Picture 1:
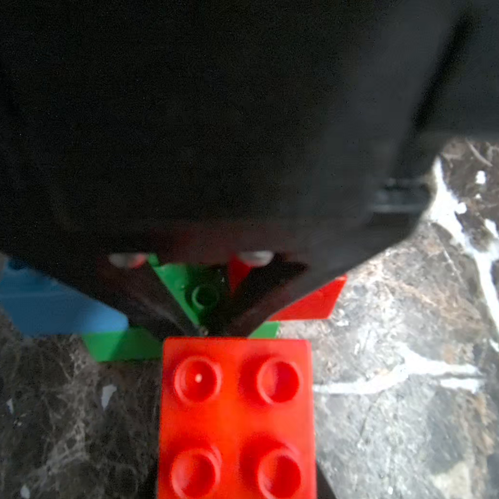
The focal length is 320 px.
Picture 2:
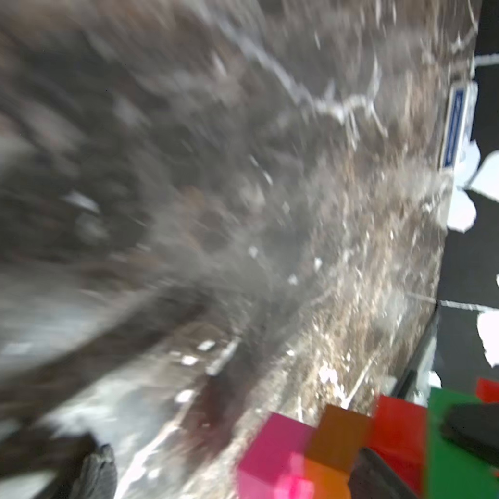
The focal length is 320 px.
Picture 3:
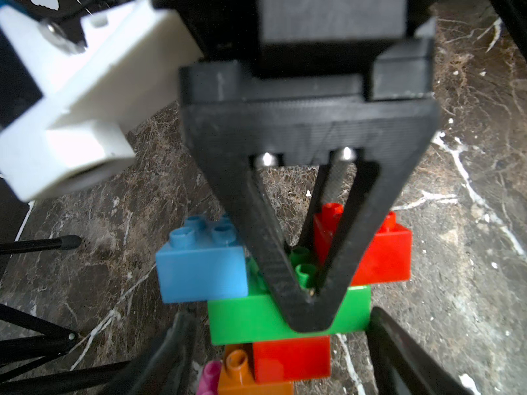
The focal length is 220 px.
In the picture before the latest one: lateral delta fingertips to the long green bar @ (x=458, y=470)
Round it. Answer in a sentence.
My estimate is 8 centimeters to the right.
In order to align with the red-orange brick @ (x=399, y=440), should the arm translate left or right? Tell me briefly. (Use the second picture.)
Hmm, right.
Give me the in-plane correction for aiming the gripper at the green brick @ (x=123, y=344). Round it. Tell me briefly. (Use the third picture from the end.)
Just 3 centimeters to the left and 2 centimeters up.
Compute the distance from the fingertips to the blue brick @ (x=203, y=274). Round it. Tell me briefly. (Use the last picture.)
approx 4 centimeters
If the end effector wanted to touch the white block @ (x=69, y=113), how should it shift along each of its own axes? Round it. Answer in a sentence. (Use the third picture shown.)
That's 6 centimeters to the left, 8 centimeters up and 1 centimeter forward.
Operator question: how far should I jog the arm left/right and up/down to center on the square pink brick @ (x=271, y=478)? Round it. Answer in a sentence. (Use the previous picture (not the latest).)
Jog 2 centimeters to the right and 2 centimeters down.
